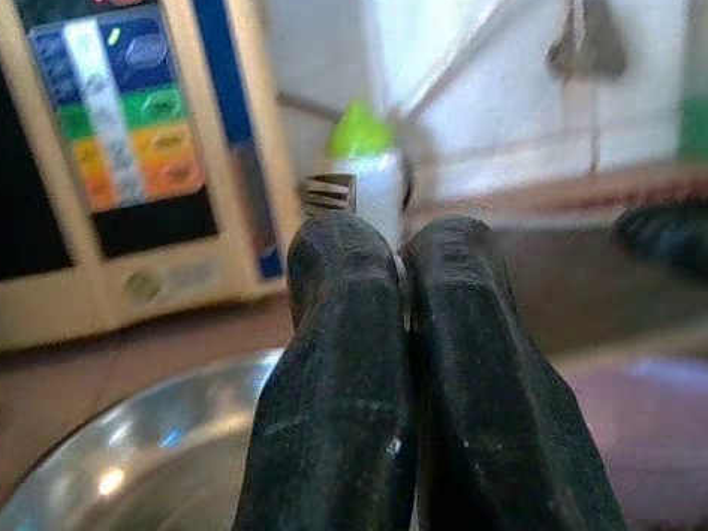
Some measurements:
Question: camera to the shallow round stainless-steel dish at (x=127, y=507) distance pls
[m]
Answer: 0.241 meters.

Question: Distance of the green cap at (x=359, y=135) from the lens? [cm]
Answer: Close to 41.6 centimeters.

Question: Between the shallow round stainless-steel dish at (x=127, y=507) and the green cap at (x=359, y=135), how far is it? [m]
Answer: Straight line: 0.267 meters.

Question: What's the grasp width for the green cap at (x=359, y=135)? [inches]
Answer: roughly 1.7 inches

